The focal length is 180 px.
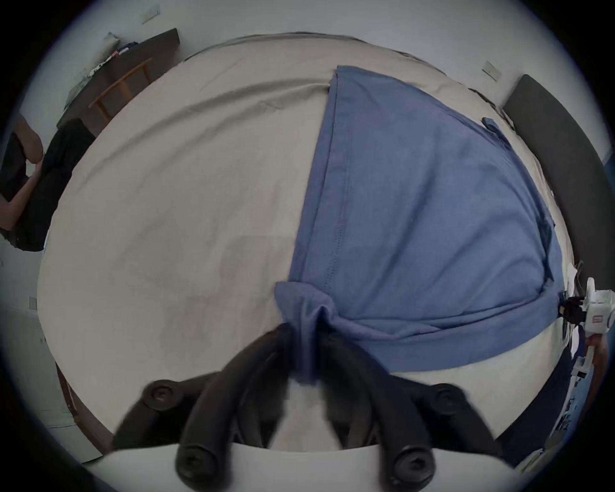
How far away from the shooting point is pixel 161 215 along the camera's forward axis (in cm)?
12.6

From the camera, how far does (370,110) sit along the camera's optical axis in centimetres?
19.4

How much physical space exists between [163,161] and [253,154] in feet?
0.334

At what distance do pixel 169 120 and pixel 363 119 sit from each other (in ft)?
0.885

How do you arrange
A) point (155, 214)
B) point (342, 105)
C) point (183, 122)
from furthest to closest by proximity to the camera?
point (342, 105) > point (183, 122) > point (155, 214)

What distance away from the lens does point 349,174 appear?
172 mm

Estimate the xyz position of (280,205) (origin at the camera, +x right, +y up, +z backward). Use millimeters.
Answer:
(-25, 39, -166)

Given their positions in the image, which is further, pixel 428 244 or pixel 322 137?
pixel 322 137

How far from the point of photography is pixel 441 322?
0.130 metres

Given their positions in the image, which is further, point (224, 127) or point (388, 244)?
point (224, 127)

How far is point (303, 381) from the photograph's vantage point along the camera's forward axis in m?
0.108

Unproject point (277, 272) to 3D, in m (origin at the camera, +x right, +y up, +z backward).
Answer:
(-0.026, -0.022, -0.152)

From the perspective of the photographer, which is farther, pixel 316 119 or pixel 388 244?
pixel 316 119

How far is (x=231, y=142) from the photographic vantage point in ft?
0.599

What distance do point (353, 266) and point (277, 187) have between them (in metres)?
0.102

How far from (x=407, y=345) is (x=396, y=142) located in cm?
22.2

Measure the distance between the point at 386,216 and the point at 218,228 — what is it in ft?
0.475

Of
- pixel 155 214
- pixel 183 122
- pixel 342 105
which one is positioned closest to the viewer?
pixel 155 214

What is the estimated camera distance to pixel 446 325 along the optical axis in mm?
128

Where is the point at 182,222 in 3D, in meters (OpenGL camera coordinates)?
(-0.104, 0.020, -0.127)

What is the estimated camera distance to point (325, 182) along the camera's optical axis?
0.170 meters

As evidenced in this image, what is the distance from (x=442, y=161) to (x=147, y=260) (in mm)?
338

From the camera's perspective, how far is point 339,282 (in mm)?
144
